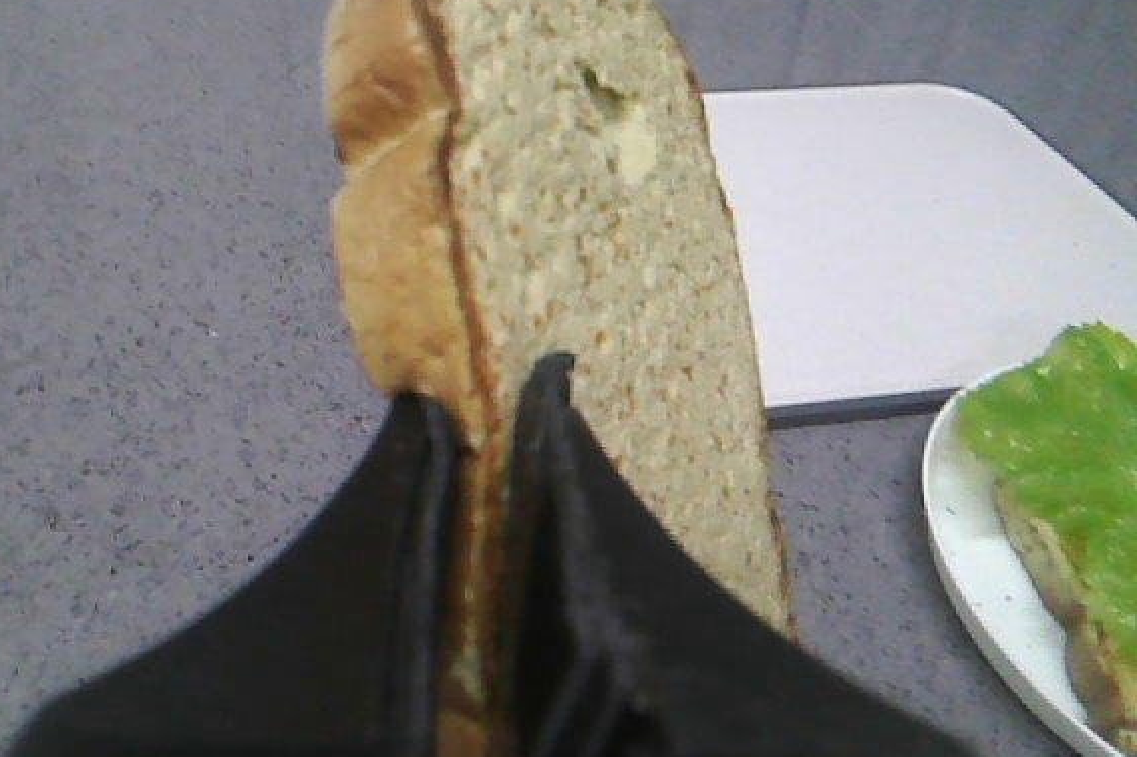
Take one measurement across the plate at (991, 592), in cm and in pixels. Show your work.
True span ≈ 11.5 cm
Edge pixels: (946, 402), (1061, 737)
Apparent span = √((1061 − 946)² + (737 − 402)²) = 354 px
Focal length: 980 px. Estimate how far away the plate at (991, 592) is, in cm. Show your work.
Depth = focal length × true span / apparent span = 980 × 11.5 / 354 = 31.8 cm
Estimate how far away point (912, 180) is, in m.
0.511
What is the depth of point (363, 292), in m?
0.120
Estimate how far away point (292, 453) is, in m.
0.349
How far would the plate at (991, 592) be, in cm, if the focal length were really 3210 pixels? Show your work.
Depth = focal length × true span / apparent span = 3210 × 11.5 / 354 = 104.3 cm
